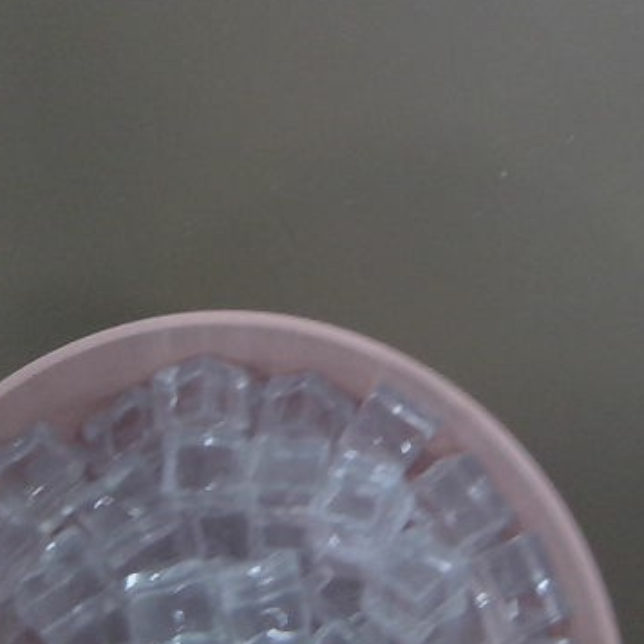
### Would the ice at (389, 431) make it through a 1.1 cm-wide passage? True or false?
False.

